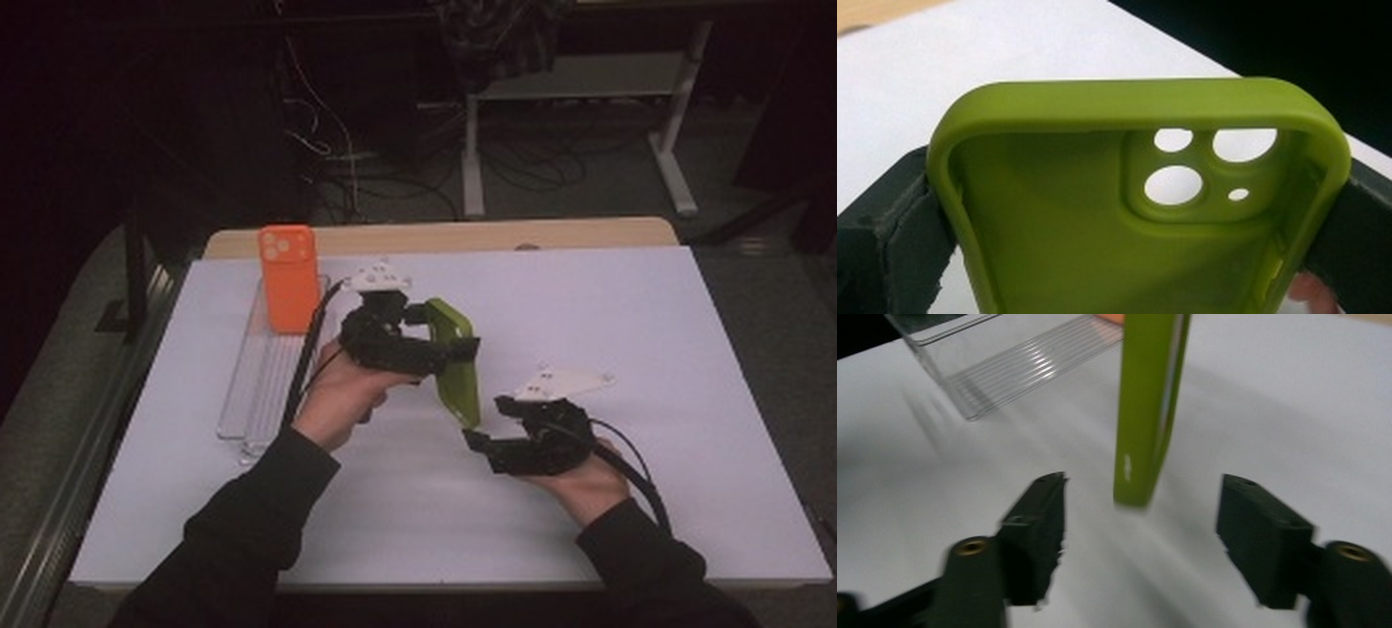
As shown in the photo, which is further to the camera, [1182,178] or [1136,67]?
[1136,67]

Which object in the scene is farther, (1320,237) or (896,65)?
(896,65)

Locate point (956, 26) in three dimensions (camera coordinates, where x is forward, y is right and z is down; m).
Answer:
(0.377, -0.146, -0.121)

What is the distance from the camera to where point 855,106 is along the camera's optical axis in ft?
0.926

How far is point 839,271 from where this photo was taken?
0.212ft

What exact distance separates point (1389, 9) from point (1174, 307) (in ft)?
2.204

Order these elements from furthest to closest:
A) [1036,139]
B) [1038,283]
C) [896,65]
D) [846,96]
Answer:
[896,65]
[846,96]
[1038,283]
[1036,139]

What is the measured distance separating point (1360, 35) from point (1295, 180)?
683mm

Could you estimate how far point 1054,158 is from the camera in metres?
0.081

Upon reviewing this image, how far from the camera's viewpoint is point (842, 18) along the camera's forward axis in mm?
374

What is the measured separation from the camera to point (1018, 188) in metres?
0.084

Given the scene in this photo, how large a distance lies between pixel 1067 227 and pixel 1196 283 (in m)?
0.037

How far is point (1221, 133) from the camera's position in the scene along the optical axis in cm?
38.3

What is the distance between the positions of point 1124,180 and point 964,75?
0.943 ft

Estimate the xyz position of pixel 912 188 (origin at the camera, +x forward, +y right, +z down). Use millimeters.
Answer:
(73, -36, 6)

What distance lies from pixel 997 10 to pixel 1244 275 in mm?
387

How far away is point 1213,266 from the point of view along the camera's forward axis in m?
0.101

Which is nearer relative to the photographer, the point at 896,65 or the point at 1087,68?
the point at 896,65

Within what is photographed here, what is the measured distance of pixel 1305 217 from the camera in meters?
0.086

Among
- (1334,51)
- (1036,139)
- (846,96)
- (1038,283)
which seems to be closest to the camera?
(1036,139)

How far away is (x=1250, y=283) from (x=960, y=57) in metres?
0.315

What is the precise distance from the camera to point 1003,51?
0.372 m

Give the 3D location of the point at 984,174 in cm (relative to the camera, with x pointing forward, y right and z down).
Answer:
(8.1, -2.6, 0.3)
